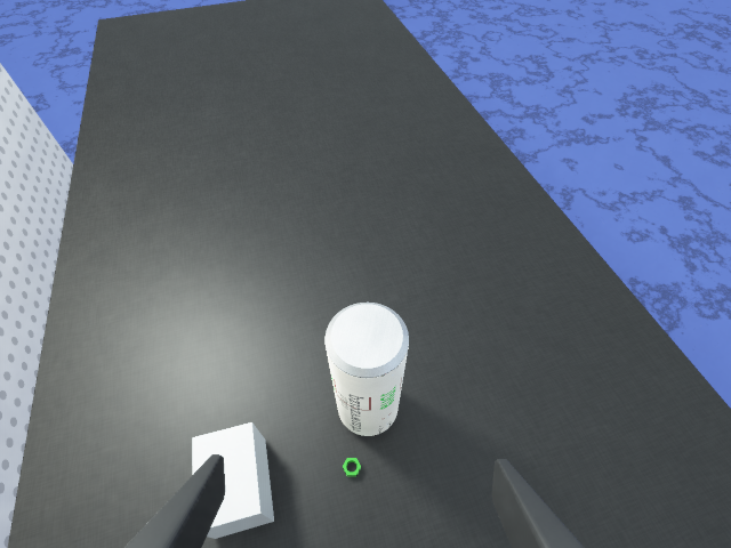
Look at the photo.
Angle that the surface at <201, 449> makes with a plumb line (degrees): 90
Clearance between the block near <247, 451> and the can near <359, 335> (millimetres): 65
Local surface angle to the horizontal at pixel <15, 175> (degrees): 90
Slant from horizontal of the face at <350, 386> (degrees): 90
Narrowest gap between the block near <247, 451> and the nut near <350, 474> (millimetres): 59
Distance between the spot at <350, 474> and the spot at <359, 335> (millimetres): 139
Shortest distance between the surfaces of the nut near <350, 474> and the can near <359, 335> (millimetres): 18
